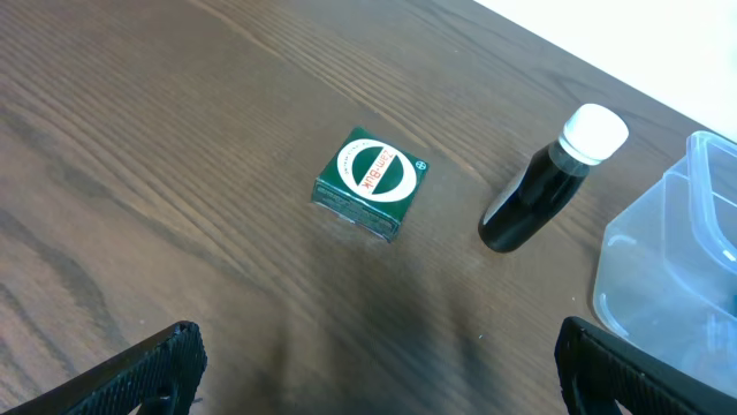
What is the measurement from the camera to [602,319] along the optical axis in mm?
265

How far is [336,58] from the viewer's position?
0.370 m

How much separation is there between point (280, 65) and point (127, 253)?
212 millimetres

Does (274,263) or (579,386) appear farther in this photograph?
(274,263)

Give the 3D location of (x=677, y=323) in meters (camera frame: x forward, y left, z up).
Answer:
(0.224, -0.185, -0.069)

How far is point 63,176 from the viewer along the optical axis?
224mm

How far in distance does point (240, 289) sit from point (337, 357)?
0.219ft

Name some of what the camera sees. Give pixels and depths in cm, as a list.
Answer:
- green box (371, 182): 24.9 cm
- white cap (595, 133): 20.2 cm
- container (679, 265): 20.8 cm

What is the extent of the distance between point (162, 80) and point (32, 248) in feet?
0.512

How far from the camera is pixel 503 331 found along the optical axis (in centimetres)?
23.9

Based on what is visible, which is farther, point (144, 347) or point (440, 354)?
point (440, 354)

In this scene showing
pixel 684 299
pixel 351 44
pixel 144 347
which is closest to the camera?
pixel 144 347

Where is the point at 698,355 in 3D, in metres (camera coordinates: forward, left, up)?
(0.228, -0.201, -0.090)

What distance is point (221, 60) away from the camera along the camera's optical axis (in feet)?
1.061

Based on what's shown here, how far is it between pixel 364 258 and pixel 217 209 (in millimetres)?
99

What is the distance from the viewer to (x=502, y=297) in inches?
10.02

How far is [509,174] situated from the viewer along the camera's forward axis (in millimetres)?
333

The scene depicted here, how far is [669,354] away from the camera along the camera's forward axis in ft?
0.794
